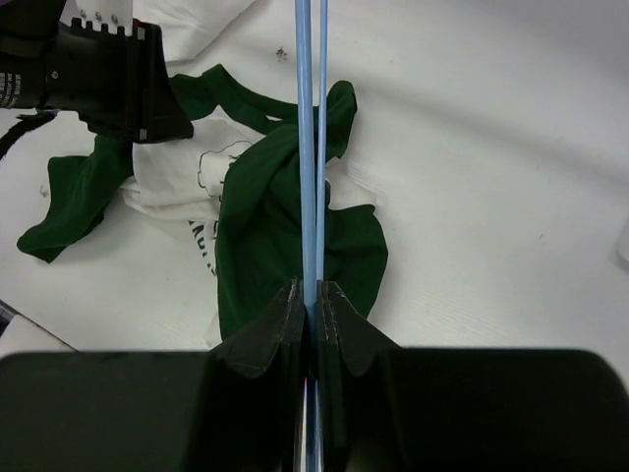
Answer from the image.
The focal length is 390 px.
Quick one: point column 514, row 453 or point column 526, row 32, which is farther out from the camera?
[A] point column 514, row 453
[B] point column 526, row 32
B
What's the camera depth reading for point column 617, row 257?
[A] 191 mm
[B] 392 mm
B
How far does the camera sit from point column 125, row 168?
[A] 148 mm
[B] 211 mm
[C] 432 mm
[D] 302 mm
C
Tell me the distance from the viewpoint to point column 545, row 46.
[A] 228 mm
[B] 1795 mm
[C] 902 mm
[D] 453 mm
D
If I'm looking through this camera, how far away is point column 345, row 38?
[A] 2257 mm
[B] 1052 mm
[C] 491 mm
C
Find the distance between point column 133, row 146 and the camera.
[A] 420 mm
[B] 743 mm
A
